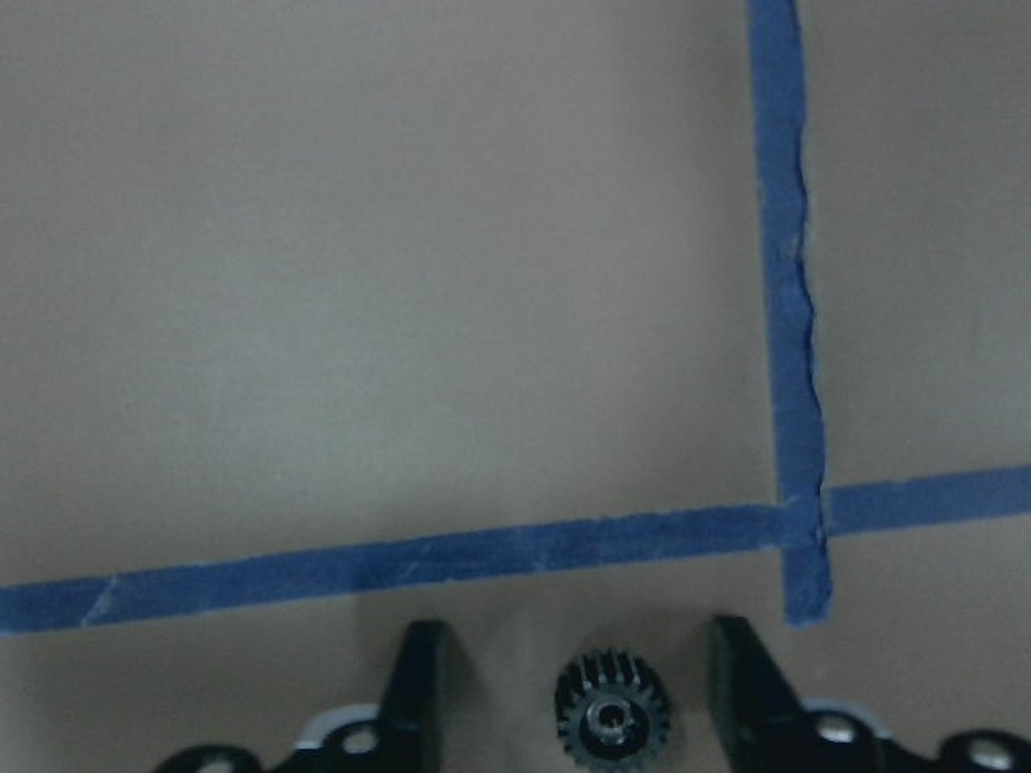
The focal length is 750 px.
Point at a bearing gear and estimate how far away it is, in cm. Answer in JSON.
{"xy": [609, 699], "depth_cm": 15.3}
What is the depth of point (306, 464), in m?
0.150
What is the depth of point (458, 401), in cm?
14.9
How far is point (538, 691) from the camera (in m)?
0.161
